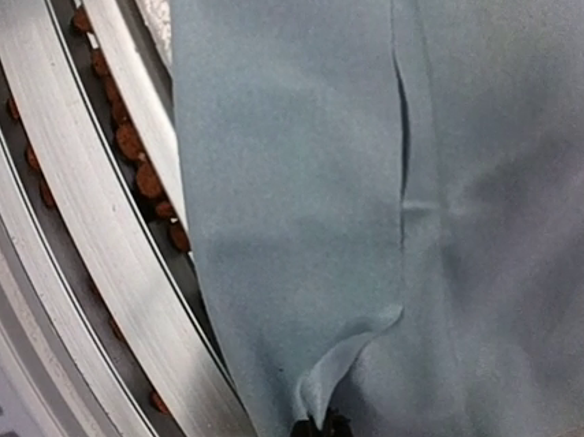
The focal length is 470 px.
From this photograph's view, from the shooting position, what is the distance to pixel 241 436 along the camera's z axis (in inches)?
4.32

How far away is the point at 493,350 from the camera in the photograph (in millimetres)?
91

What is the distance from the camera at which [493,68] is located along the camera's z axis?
0.268ft

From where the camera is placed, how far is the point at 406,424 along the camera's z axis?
9.6 cm

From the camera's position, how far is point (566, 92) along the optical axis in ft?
0.258

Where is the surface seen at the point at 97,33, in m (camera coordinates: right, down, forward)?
(-0.046, -0.043, 0.098)

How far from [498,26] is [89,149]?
0.093 m

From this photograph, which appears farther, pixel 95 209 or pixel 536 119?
pixel 95 209

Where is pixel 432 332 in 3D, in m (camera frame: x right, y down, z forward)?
(0.029, 0.024, 0.092)

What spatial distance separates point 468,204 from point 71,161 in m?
0.090

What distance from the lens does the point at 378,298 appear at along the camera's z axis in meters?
0.093

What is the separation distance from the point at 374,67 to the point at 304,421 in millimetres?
71

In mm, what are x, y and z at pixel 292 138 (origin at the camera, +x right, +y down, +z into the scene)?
(0, -16, 91)

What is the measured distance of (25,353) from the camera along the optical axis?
117 mm

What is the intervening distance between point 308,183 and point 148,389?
70 millimetres

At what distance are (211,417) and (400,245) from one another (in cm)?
6.4

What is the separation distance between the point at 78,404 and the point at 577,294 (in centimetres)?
12.9

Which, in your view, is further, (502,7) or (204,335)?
(204,335)

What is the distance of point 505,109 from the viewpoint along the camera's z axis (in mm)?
82

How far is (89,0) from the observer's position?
97 millimetres
